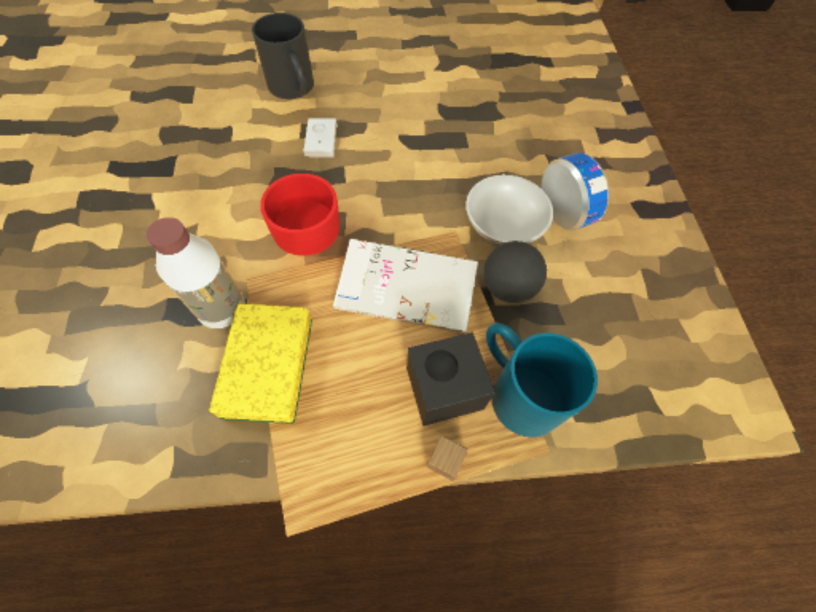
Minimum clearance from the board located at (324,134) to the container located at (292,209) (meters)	0.08 m
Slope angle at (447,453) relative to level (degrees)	0°
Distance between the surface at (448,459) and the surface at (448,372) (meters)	0.08 m
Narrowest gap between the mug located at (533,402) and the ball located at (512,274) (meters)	0.05 m
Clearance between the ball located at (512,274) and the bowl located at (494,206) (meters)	0.01 m
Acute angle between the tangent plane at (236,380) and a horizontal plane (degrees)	0°
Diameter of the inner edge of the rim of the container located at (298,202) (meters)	0.08 m
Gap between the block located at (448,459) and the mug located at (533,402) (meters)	0.05 m
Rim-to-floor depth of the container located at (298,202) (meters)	0.04 m
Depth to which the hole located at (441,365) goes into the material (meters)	0.01 m
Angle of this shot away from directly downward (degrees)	27°
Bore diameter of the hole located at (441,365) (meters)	0.03 m
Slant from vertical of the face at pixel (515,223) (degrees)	90°
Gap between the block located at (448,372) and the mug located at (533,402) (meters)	0.01 m
